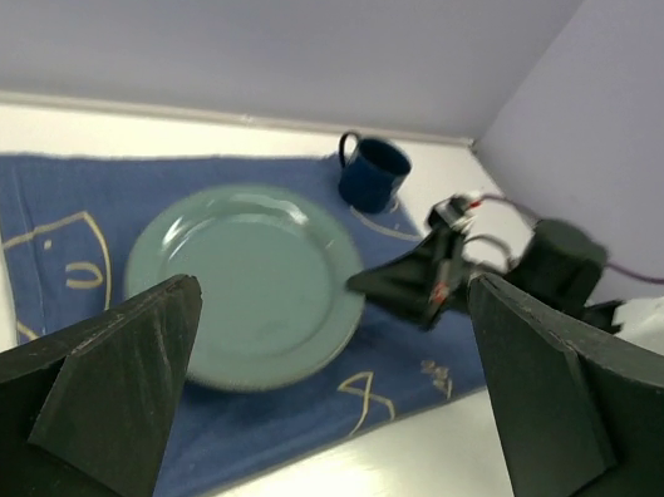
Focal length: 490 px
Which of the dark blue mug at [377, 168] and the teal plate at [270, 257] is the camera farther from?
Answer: the dark blue mug
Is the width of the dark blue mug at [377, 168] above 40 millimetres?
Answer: yes
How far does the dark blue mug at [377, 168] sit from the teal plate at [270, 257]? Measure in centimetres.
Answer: 25.1 centimetres
